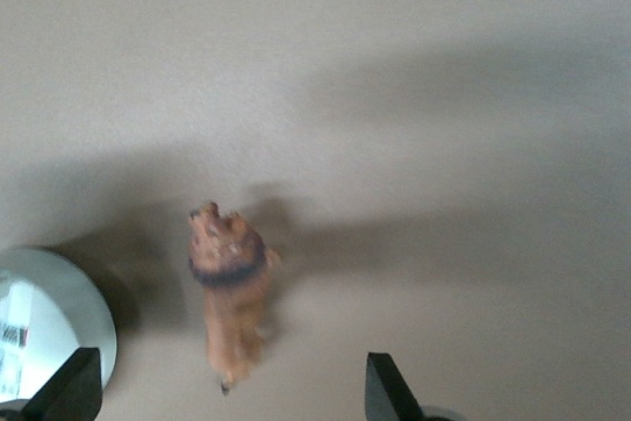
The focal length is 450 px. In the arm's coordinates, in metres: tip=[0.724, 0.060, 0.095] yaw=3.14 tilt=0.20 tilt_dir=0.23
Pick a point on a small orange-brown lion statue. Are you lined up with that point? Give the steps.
Small orange-brown lion statue: at (228, 295)
Where the gripper would land: (280, 290)
Error right in the image: about -0.012 m
Error up in the image: about 0.019 m
Image right, in the arm's axes = (cos(yaw), sin(yaw)) = (cos(3.14), sin(3.14)) = (-1.000, 0.002)
Image up, in the arm's axes = (-sin(yaw), cos(yaw)) = (-0.002, -1.000)
Move = error right * image right + error up * image up = -0.012 * (-1.000, 0.002) + 0.019 * (-0.002, -1.000) = (0.012, -0.019) m
Goal = tip + move = (0.724, 0.060) + (0.012, -0.019) = (0.736, 0.041) m
Length of the move = sqrt(0.012^2 + (-0.019)^2) = 0.022 m
Lined up (within 0.02 m)? 0.022 >= 0.02, so no
